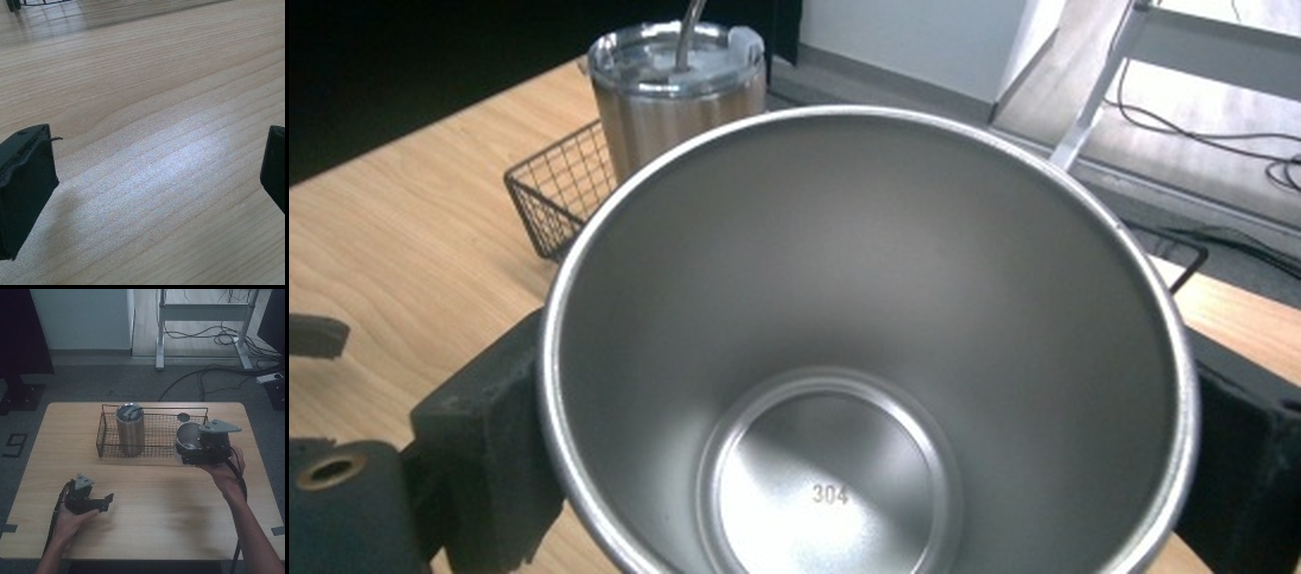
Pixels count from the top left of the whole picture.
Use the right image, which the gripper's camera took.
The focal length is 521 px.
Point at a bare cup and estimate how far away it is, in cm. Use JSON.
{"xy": [863, 360], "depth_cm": 11.4}
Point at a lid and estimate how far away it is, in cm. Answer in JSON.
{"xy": [713, 65], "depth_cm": 25.6}
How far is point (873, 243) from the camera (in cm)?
9.9
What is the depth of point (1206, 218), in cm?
147.2
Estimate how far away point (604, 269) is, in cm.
7.6
